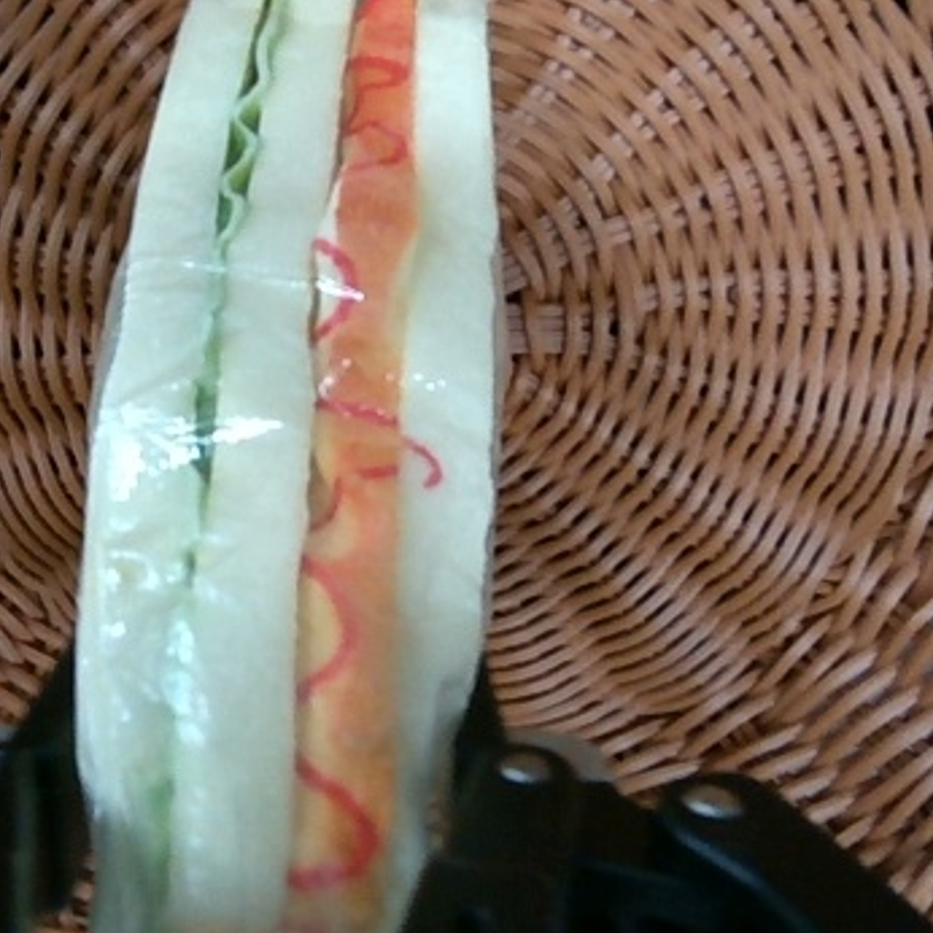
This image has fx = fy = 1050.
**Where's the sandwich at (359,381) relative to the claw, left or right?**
right

